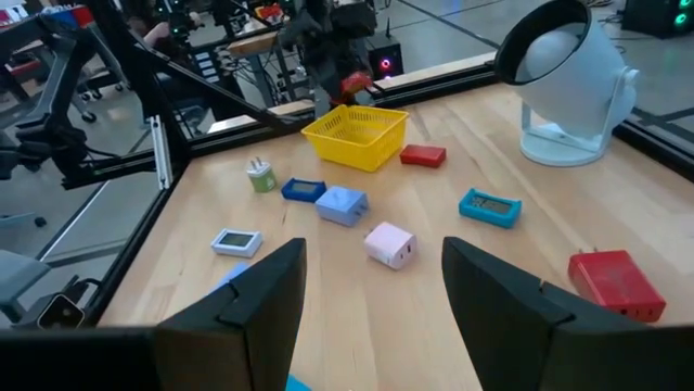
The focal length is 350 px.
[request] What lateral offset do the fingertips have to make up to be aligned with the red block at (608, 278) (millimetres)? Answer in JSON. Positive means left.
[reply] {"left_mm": -212}
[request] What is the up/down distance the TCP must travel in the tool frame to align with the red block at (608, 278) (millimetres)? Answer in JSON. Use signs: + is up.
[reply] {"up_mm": -115}
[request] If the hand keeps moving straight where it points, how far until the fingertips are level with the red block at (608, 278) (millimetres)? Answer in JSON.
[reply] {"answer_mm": 156}
